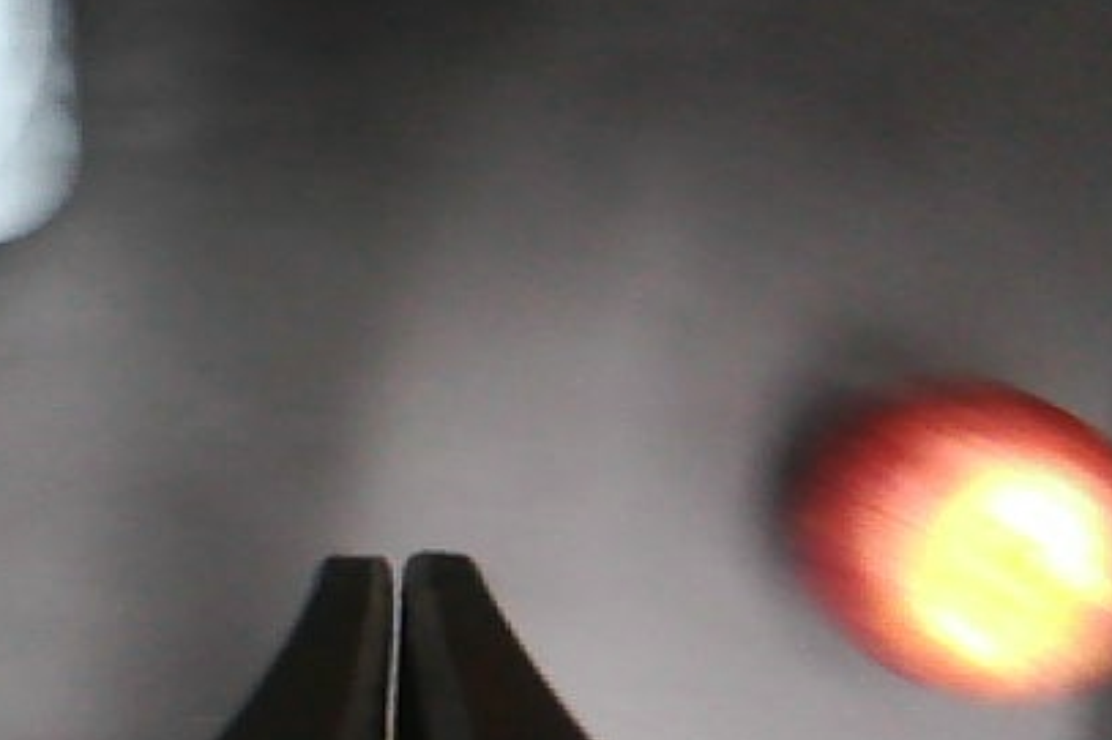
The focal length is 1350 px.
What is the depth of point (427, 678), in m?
0.097
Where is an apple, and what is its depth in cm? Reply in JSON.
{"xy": [987, 544], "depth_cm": 31.7}
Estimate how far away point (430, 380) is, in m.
0.394
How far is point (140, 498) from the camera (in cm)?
39.3
